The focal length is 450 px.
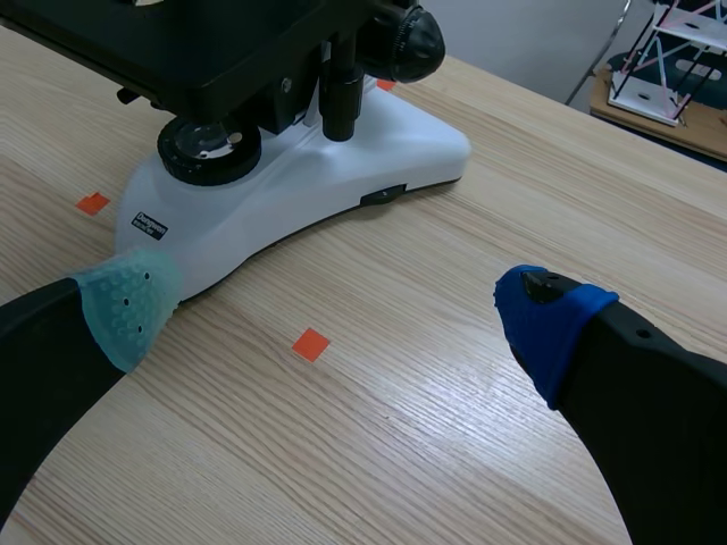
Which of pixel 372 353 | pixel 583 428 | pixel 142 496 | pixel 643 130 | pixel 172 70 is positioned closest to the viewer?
pixel 583 428

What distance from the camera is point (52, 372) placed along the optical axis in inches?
3.27

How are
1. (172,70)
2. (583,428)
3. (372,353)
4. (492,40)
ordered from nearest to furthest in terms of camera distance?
(583,428)
(172,70)
(372,353)
(492,40)

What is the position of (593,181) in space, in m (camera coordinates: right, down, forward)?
(0.219, -0.087, 0.433)

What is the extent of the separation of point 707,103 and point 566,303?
1300 millimetres

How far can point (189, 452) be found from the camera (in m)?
0.263

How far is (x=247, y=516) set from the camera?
248 mm

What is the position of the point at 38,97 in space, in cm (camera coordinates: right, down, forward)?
(-31.5, -16.4, 41.5)

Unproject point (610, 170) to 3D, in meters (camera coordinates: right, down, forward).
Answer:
(0.242, -0.100, 0.445)

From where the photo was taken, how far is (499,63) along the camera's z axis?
132.1cm

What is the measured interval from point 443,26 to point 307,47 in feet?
3.864

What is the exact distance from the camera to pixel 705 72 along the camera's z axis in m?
1.034

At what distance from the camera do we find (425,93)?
48.3 centimetres

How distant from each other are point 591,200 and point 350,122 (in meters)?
0.253

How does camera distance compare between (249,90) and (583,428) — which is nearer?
(583,428)

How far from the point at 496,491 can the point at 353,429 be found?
95 millimetres

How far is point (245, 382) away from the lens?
0.951 feet

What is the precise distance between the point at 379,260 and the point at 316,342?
0.085 metres

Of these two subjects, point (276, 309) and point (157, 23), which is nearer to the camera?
point (157, 23)

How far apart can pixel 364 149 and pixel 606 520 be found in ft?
0.974

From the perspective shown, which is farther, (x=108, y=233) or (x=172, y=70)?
(x=108, y=233)

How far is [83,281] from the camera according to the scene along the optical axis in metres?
0.089

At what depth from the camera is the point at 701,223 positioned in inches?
16.47
